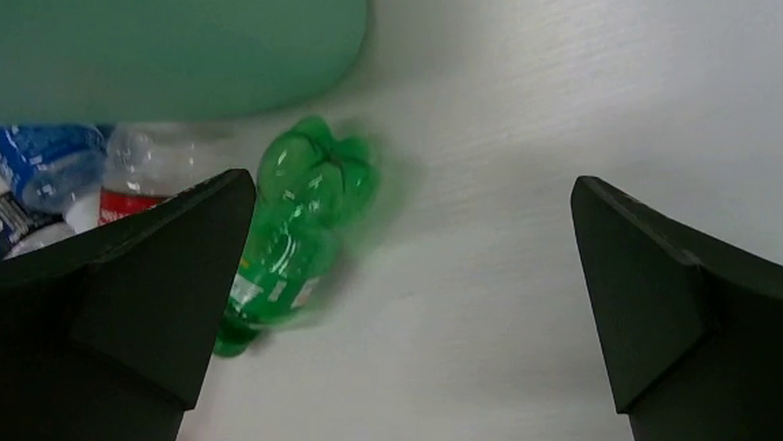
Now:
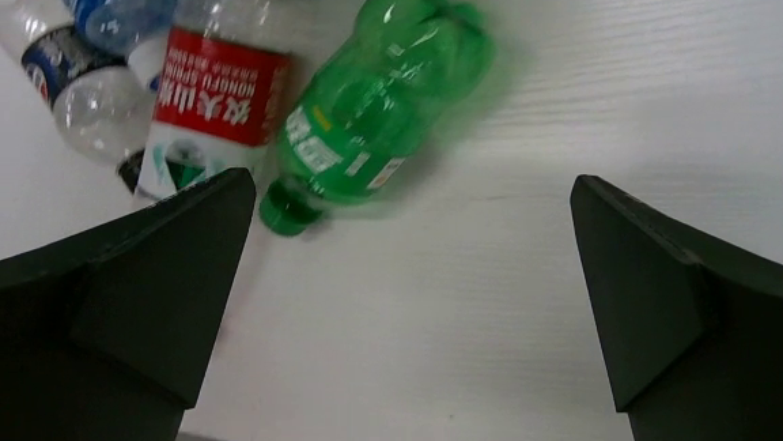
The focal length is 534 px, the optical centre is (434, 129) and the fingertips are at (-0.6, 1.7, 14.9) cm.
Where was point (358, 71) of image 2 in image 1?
[263, 216]
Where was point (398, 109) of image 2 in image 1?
[302, 242]
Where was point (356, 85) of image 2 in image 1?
[263, 227]
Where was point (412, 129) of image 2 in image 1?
[319, 253]
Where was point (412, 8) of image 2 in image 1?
[300, 158]
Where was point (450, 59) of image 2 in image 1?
[338, 194]
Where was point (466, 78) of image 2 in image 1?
[356, 206]
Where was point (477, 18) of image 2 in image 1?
[363, 149]
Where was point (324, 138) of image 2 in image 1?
[244, 274]
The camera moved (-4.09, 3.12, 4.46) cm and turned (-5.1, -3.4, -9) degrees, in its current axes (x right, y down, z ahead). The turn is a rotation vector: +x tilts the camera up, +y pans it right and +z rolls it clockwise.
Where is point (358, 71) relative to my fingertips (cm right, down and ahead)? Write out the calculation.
Match in image 1: (263, 216)
Lens distortion: small
With the camera's turn undone = (263, 216) rotated by (5.1, 3.4, 9) degrees = (291, 142)
Disparity in y = 142 − 71 = 71 px
Pixels from centre = 142 − 129 = 13 px
Depth = (focal length × move down − pixels from centre × move ahead) ÷ disparity = (534 × 3.12 − 13 × 4.46) ÷ 71 = (1666.08 − 57.98) ÷ 71 = 1608.1 ÷ 71 = 22.6 cm
Right of the camera = (x − centre x) × depth ÷ focal length = (358 − 434) × 22.6 ÷ 534 = -3.2 cm
Down from the camera = (y − centre y) × depth ÷ focal length = (71 − 129) × 22.6 ÷ 534 = -2.5 cm
From the fingertips = (right, down, depth) − fingertips = (-3.2, -2.5, 22.6) − (-0.6, 1.7, 14.9) = (-2.6, -4.2, 7.7) cm
Between the fingers? no
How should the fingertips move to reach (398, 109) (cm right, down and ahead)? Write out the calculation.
Match in image 1: (302, 242)
Lens distortion: small
With the camera's turn undone = (302, 242) rotated by (5.1, 3.4, 9) degrees = (325, 173)
Disparity in x = 325 − 398 = -73 px
Pixels from centre = 325 − 434 = -109 px
Depth = (focal length × move right − pixels from centre × move ahead) ÷ disparity = (534 × (-4.09) − (-109) × 4.46) ÷ (-73) = (-2184.06 − (-486.14)) ÷ (-73) = -1697.92 ÷ (-73) = 23.3 cm
Right of the camera = (x − centre x) × depth ÷ focal length = (398 − 434) × 23.3 ÷ 534 = -1.6 cm
Down from the camera = (y − centre y) × depth ÷ focal length = (109 − 129) × 23.3 ÷ 534 = -0.9 cm
From the fingertips = (right, down, depth) − fingertips = (-1.6, -0.9, 23.3) − (-0.6, 1.7, 14.9) = (-1.0, -2.6, 8.4) cm
Between the fingers? no
